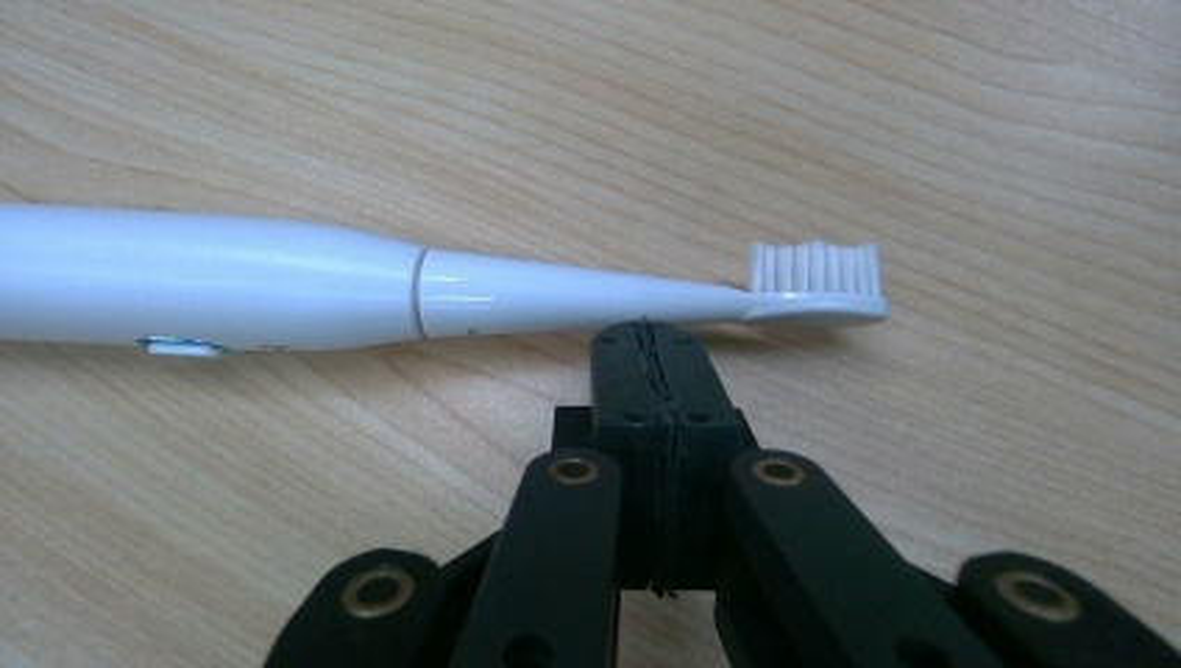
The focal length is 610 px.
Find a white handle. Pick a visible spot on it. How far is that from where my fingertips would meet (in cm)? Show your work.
Where the fingertips would meet: at (637, 368), depth ≈ 11.2 cm
White handle: at (190, 285), depth ≈ 10.4 cm
Ahead = object depth - fingertip depth = 10.4 - 11.2 = -0.8 cm
Right of the fingertips ≈ -7.8 cm
Down from the fingertips ≈ -1.5 cm
Distance = √(ahead² + right² + down²) = √((-0.8)² + (-7.8)² + (-1.5)²) = 8.0 cm
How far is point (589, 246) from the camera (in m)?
0.125
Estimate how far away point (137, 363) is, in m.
0.118
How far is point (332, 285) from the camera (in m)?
0.105
